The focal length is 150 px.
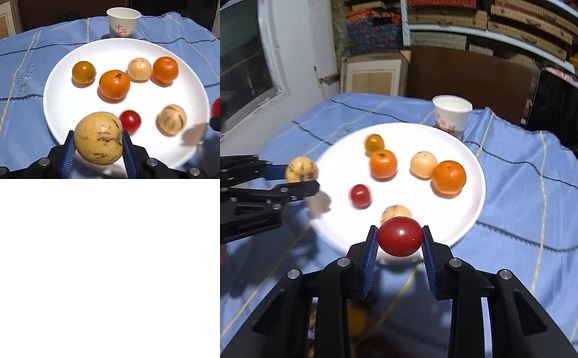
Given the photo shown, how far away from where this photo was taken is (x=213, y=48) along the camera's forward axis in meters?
0.370

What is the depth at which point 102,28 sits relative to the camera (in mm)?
387

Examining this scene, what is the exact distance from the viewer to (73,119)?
19.6cm

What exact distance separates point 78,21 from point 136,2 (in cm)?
84.3

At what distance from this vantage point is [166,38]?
376mm

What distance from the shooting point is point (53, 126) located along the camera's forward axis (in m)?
0.161

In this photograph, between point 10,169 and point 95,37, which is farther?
point 95,37

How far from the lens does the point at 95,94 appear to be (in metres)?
0.230

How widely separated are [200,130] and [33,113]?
25.4 centimetres

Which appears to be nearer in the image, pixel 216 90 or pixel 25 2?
pixel 216 90

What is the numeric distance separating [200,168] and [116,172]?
13.6cm

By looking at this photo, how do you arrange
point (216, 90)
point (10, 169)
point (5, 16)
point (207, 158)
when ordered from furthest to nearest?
point (5, 16) → point (216, 90) → point (207, 158) → point (10, 169)

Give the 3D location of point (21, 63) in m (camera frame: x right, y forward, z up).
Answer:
(-0.204, 0.289, 0.063)

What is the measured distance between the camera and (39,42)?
344 millimetres

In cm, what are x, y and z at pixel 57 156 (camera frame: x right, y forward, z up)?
(-3.2, 8.0, -4.2)

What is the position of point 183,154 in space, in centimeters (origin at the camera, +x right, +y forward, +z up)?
(9.1, 14.5, -7.6)

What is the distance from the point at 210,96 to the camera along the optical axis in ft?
0.814

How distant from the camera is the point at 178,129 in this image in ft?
0.560

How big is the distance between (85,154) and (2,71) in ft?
1.019

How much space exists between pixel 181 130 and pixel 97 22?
36.9 centimetres

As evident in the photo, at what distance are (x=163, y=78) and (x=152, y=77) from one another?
0.099 ft

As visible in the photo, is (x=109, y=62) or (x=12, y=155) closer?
(x=12, y=155)

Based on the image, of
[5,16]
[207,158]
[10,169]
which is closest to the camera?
[10,169]
